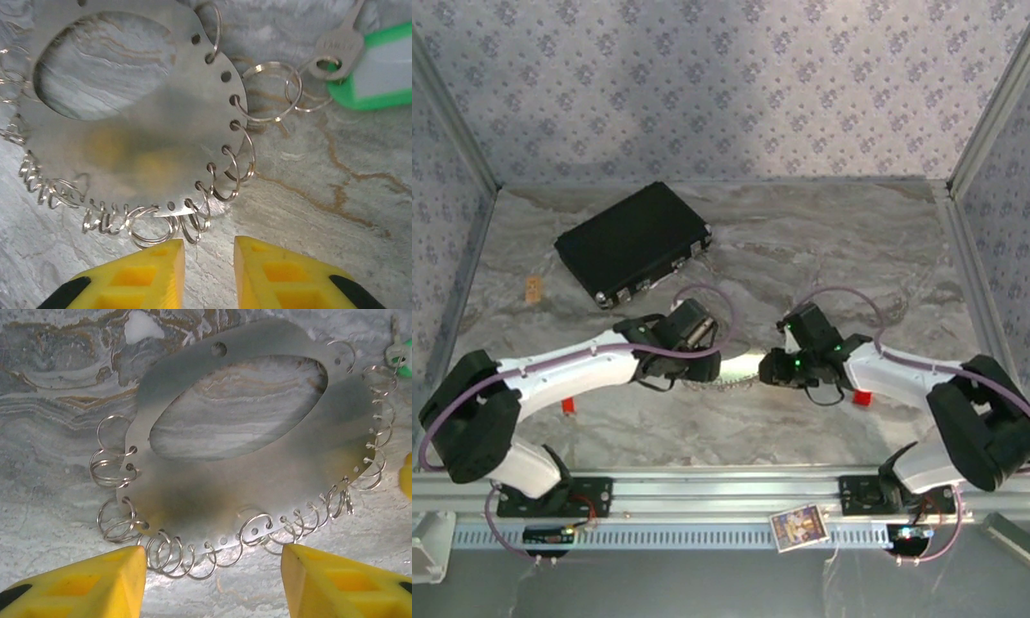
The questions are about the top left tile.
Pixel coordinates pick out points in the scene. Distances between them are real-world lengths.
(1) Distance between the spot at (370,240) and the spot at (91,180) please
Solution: Around 14.1 cm, point to point.
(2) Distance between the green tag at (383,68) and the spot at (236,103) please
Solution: Around 4.7 cm, point to point.
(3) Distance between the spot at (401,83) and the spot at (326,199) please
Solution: Around 4.2 cm, point to point.
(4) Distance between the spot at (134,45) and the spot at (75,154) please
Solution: Around 7.7 cm, point to point.
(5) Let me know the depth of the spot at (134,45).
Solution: 12.0 cm, roughly.
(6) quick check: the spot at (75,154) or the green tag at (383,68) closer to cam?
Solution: The closer one is the green tag at (383,68).
